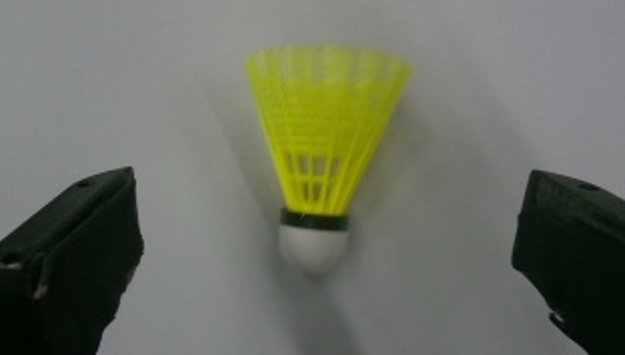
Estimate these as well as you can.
Of the shuttlecock at column 321, row 145 and the spot at pixel column 553, row 209, the more remote from the camera is the shuttlecock at column 321, row 145.
From where the picture was taken, the spot at pixel column 491, row 59 is about 0.211 meters away.
Comparing how far the spot at pixel column 481, row 5 and the spot at pixel column 233, row 243 are from the camera, the nearer is the spot at pixel column 233, row 243.
From the viewpoint of this photo, the spot at pixel column 139, row 71 is 0.205 meters away.
The spot at pixel column 325, row 27 appears at a camera distance of 0.213 meters.
From the lens, the spot at pixel column 579, row 39 is about 0.214 meters away.
From the shuttlecock at column 321, row 145 to the spot at pixel column 139, row 71 it is 0.107 meters.
